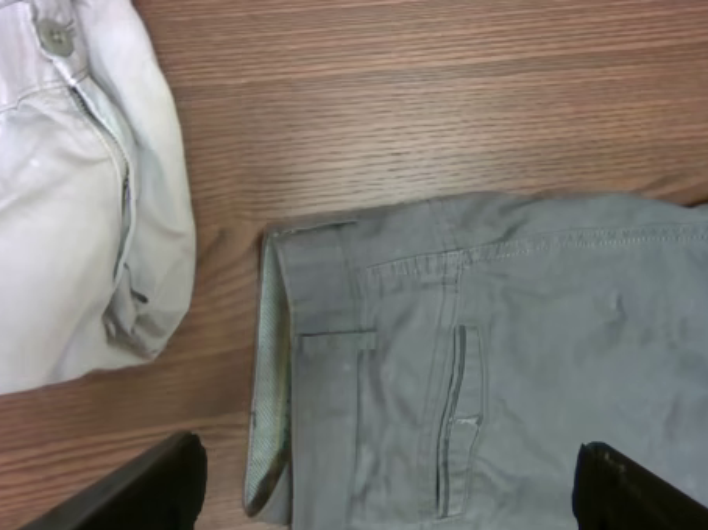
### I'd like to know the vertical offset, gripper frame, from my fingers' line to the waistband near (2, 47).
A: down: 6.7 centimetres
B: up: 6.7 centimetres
B

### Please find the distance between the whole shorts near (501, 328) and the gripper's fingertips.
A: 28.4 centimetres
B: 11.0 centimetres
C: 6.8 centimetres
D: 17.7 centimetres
A

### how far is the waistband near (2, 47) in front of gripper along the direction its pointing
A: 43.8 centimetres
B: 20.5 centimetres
B

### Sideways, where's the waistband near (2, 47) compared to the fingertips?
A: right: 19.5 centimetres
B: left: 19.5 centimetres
B

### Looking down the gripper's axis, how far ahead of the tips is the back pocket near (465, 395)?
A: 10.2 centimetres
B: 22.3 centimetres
B

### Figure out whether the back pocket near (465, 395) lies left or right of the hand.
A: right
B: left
A

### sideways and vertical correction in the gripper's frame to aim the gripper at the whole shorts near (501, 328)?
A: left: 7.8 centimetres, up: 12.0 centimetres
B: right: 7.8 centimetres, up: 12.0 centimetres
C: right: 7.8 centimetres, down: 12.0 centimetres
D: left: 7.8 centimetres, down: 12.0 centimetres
C

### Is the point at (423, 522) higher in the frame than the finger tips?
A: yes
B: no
B

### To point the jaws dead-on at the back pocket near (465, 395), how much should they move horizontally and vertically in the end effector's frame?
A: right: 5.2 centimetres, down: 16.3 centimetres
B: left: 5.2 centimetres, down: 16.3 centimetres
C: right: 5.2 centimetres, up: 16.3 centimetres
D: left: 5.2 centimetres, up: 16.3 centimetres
A

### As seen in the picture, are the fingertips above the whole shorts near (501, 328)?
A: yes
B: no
B

